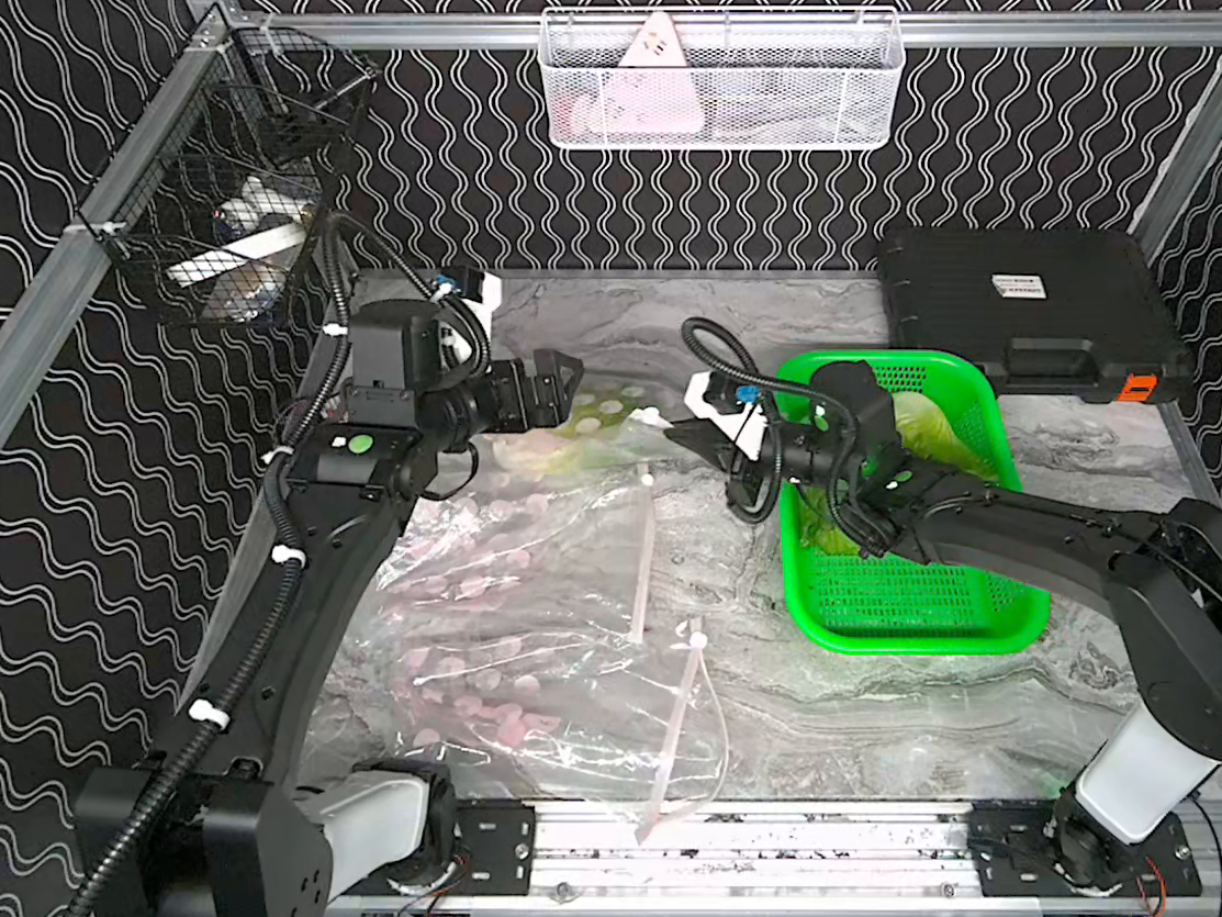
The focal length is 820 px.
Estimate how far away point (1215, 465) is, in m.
1.053
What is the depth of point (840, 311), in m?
1.194
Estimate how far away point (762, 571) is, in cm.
94.4
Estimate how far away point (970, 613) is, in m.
0.903
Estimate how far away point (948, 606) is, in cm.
90.4
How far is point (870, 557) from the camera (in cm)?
67.5
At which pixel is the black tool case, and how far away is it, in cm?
(1080, 315), 109.0 cm
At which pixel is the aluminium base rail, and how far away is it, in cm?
(921, 845), 76.9 cm
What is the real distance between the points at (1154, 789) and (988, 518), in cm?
21.8
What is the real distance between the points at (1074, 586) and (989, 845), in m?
0.378
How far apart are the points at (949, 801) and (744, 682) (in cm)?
22.3
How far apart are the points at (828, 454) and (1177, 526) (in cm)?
26.6
